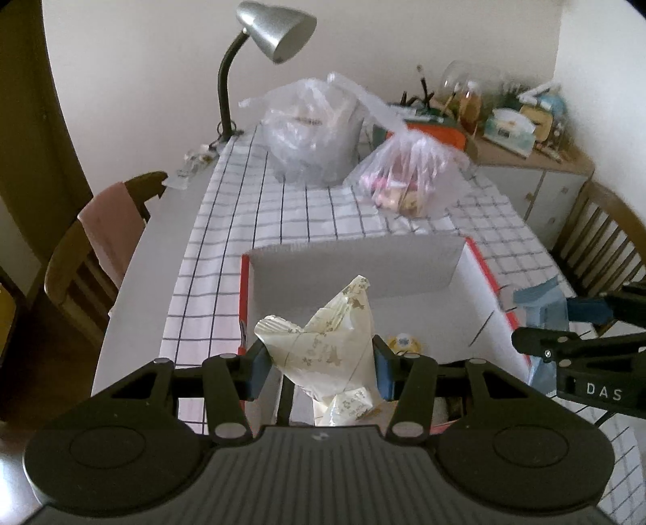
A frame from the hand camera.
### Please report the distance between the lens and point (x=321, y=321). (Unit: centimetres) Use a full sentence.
From the viewpoint of this photo, point (x=321, y=321) is 13.7 cm away.

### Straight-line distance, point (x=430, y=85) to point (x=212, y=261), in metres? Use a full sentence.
A straight line from point (x=430, y=85) to point (x=212, y=261) would be 0.877 m long.

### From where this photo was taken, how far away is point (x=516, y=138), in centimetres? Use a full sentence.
Seen from the camera, point (x=516, y=138) lies at a depth of 70.7 cm.

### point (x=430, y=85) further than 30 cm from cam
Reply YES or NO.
YES

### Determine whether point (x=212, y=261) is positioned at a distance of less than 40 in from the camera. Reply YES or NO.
YES

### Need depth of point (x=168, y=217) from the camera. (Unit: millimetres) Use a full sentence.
Looking through the camera, point (x=168, y=217) is about 565 mm away.

